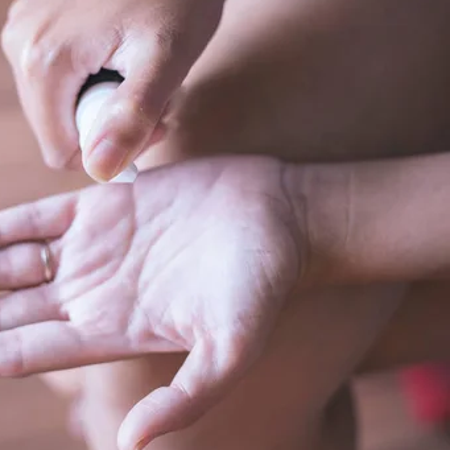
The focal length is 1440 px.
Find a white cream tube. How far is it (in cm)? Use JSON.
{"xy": [90, 119], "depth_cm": 65.2}
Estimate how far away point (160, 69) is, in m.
0.645
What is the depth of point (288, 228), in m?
0.654
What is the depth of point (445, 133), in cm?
72.5
